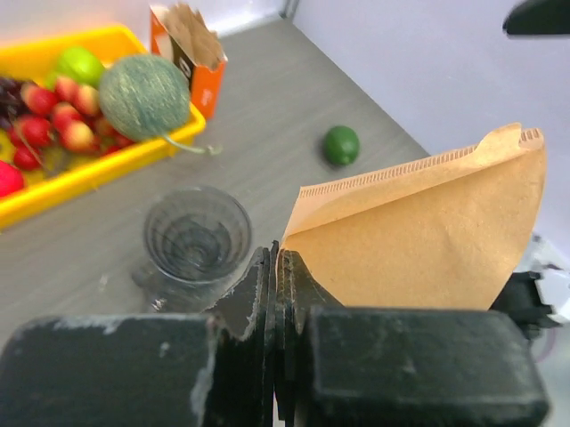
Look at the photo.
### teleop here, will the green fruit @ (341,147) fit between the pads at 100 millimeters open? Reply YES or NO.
YES.

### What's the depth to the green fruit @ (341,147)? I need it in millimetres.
631 millimeters.

